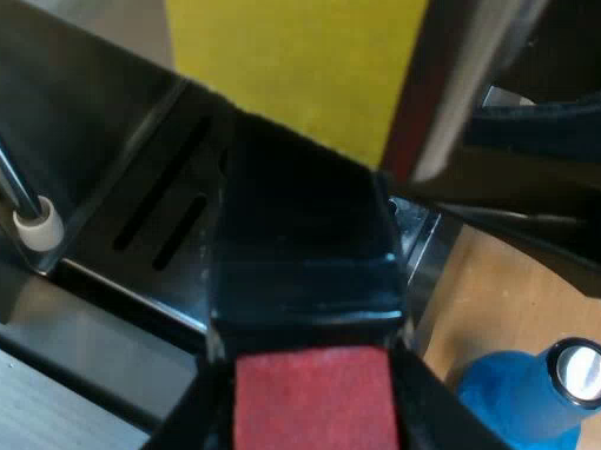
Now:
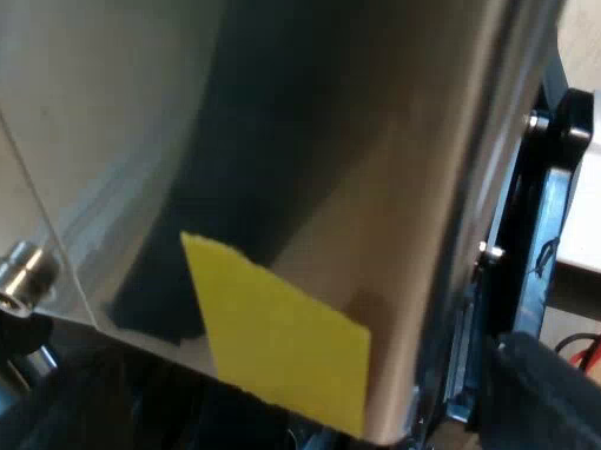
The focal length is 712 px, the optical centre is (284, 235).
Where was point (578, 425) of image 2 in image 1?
on the gripper
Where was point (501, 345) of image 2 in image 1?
on the gripper
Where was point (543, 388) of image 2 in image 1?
on the gripper
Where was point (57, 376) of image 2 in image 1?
on the gripper
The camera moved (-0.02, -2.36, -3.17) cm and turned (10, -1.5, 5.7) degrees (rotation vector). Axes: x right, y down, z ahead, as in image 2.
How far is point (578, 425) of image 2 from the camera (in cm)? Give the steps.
Same point in image 1: it moves with the camera, so can't triangulate
Estimated depth ≈ 8.6 cm
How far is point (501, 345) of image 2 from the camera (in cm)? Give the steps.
Same point in image 1: it moves with the camera, so can't triangulate
Estimated depth ≈ 11.0 cm
